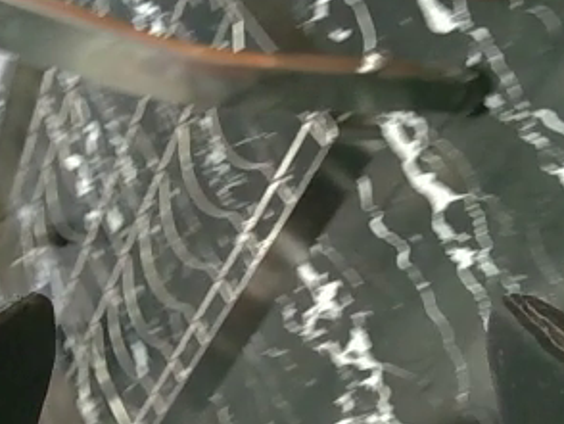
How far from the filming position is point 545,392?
0.116 m

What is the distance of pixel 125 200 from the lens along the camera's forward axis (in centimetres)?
58.6

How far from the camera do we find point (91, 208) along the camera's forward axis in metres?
0.636

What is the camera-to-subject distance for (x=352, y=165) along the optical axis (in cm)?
38.6

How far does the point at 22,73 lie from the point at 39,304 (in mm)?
647

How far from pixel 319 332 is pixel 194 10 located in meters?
0.223

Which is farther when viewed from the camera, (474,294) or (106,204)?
(106,204)

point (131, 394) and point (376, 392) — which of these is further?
point (131, 394)

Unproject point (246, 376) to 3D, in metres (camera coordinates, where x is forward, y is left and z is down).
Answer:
(0.477, 0.022, 0.104)

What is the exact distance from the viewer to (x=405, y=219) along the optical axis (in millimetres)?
360

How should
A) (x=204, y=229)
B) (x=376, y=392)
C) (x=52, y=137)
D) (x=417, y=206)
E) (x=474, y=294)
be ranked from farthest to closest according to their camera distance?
(x=52, y=137) > (x=204, y=229) > (x=376, y=392) > (x=417, y=206) > (x=474, y=294)

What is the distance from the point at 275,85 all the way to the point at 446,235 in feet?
0.408

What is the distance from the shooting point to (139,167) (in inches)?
22.24

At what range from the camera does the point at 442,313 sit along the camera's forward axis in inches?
13.66

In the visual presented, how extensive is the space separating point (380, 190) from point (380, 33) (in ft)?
0.250

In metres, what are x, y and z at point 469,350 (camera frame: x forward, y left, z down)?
(0.336, -0.084, 0.062)

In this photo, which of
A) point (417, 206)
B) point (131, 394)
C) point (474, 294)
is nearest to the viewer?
point (474, 294)

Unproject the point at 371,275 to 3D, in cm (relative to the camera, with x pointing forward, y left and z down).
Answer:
(38.2, -4.6, 3.2)

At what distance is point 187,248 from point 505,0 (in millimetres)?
288

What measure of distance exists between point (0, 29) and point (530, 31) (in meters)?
0.198

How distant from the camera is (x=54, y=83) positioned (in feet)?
2.217

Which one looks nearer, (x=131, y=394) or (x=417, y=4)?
(x=417, y=4)

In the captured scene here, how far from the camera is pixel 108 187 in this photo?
1.994 ft
